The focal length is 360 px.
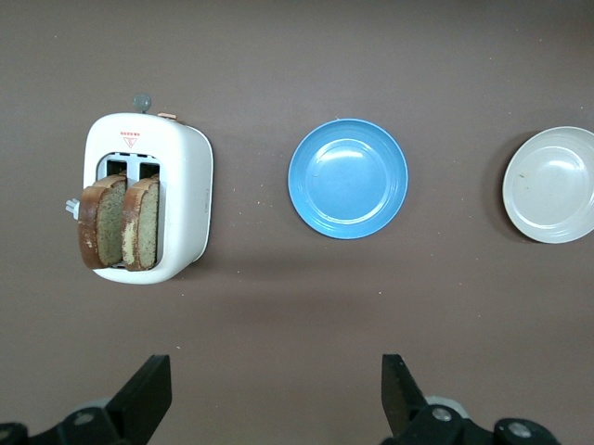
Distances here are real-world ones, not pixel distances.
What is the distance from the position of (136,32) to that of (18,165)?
30.1cm

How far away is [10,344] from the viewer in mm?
648

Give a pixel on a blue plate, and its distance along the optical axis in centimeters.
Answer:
[347, 178], 61.1 centimeters

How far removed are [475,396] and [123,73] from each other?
0.857 meters

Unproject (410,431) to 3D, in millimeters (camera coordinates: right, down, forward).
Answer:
(30, 55, 96)

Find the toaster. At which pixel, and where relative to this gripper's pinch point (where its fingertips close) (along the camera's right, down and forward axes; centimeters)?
[186,185], offset (-13.9, -11.6, 30.6)

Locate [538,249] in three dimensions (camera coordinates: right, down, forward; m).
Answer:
(0.430, 0.042, 0.643)

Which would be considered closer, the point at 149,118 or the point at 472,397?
the point at 149,118

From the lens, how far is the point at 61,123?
59.5 cm

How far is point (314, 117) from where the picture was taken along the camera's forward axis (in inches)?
23.73

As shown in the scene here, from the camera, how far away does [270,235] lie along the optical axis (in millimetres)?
630

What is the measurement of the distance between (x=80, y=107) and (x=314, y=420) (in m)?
0.697

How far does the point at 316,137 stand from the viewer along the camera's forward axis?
59.1 cm

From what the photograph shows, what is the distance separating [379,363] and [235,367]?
26.7 cm

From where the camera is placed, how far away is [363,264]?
641mm

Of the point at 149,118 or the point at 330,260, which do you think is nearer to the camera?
the point at 149,118

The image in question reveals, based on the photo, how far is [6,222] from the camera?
0.617 m

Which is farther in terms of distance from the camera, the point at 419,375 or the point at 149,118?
the point at 419,375

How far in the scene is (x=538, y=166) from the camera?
612 millimetres
